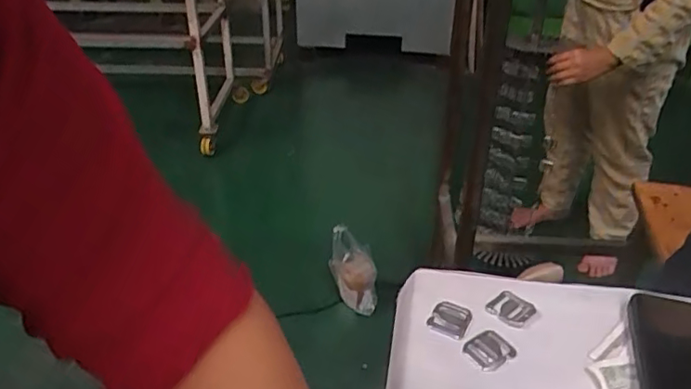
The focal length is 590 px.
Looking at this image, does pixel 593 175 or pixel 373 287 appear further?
pixel 593 175

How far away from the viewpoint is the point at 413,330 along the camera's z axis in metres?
0.45

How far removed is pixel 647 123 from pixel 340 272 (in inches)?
39.33

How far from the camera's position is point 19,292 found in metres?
0.24

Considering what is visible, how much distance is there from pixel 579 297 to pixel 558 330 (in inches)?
1.92

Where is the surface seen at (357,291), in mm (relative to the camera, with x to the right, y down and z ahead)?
(31, 261, 1569)

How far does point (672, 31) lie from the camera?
1496mm

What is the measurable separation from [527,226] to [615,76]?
1.832 feet

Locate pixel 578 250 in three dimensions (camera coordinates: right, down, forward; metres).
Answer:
(0.529, 0.127, 1.328)

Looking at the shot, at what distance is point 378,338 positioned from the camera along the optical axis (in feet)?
4.91

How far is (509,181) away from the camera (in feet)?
5.64

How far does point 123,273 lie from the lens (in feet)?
0.77

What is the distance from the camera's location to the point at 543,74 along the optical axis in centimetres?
163.6

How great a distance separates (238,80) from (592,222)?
1.60 metres

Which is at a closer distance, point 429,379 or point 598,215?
point 429,379

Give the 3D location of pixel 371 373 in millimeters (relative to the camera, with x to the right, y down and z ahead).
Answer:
(63, 439, 1438)

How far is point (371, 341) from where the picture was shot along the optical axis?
58.87 inches

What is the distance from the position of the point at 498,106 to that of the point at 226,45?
4.697 feet

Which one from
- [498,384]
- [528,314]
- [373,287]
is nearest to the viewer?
[498,384]

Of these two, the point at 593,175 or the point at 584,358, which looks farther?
the point at 593,175

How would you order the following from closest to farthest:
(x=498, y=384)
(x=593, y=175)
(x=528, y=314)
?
(x=498, y=384), (x=528, y=314), (x=593, y=175)

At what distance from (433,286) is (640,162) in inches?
65.07

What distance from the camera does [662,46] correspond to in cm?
155.6
